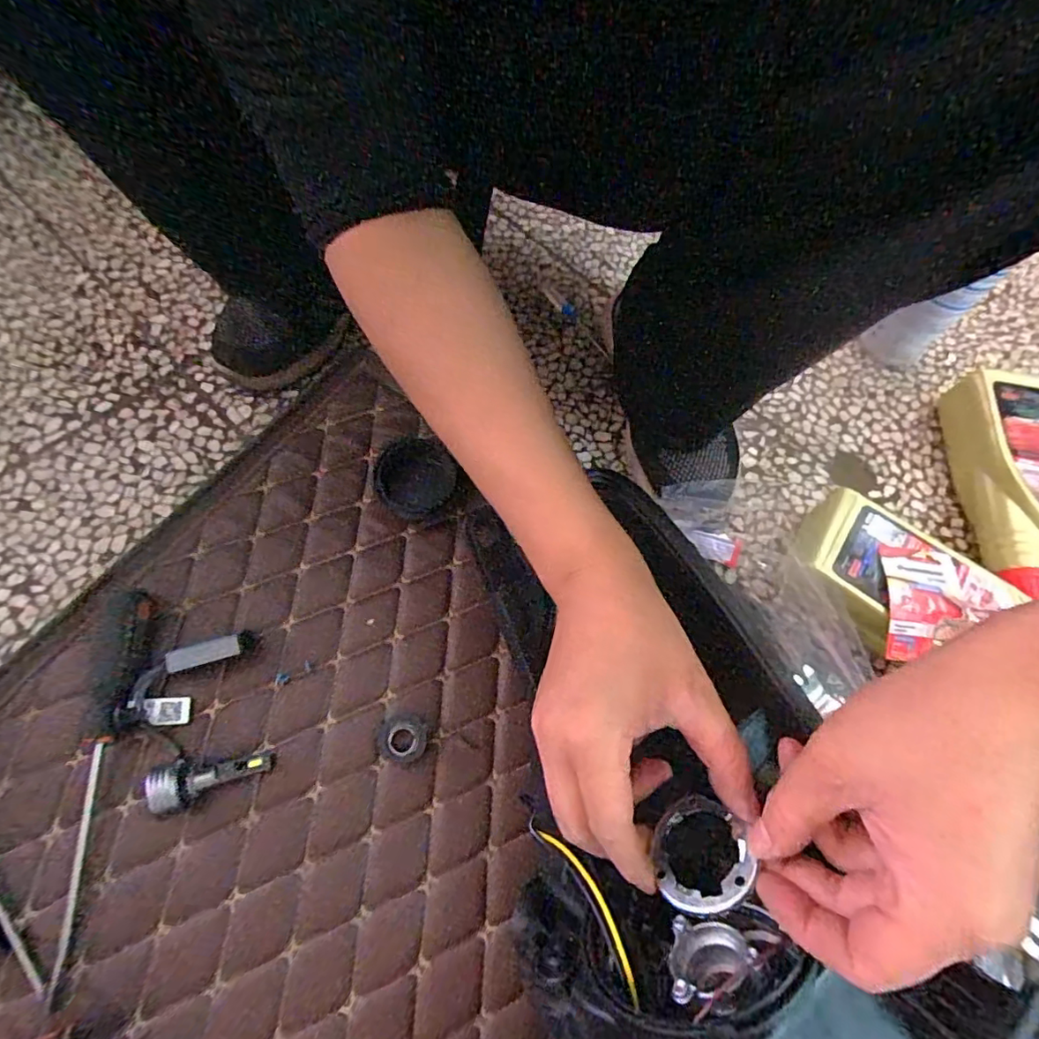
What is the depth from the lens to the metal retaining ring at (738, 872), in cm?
25.7
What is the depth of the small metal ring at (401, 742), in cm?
40.5
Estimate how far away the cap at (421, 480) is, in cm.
48.8
